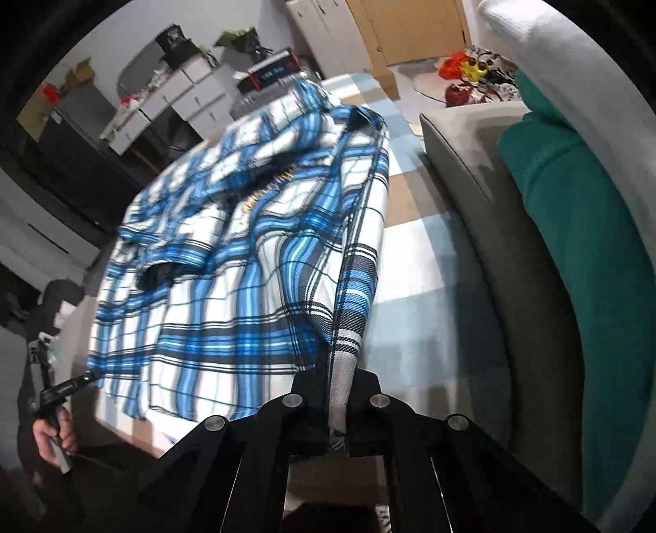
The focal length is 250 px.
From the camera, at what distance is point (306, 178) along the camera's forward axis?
0.255 metres

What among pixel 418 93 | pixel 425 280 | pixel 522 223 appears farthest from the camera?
pixel 418 93

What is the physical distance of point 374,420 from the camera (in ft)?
0.245

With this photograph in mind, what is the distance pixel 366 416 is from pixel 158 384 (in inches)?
10.07

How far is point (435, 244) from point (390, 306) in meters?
0.062

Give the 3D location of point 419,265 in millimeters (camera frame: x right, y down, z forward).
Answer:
(63, -13, 182)

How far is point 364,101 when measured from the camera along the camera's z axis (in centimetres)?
32.0

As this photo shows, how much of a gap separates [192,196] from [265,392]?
267 millimetres

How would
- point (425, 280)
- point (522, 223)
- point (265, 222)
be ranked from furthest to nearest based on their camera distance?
point (265, 222) > point (425, 280) > point (522, 223)

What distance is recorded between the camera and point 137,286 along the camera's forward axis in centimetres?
29.9

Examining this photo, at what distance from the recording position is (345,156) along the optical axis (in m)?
0.241

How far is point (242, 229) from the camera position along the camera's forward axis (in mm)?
257

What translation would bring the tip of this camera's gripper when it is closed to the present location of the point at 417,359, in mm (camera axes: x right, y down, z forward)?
(53, 14, 26)

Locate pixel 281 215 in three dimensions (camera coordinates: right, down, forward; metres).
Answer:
(-0.051, -0.064, 0.231)

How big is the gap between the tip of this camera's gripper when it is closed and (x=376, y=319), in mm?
55

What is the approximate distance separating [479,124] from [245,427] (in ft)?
0.814

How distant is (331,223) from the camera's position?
19.8 cm

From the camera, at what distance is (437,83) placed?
1.016 metres

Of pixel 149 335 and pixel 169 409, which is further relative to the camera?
pixel 149 335

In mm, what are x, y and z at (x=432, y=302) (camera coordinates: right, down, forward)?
(68, 13, 168)

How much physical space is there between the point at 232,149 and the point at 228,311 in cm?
25.2

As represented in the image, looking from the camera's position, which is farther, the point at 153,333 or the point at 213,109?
the point at 213,109

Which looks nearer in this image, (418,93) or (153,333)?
(153,333)

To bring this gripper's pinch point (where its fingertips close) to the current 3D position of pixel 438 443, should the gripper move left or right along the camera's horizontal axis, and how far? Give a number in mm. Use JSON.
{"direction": "right", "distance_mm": 31}

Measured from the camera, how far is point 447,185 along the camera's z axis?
0.648 ft

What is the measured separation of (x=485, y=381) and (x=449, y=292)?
67mm

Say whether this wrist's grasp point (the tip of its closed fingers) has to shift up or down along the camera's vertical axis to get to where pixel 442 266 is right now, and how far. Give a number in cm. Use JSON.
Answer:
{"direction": "up", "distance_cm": 4.9}
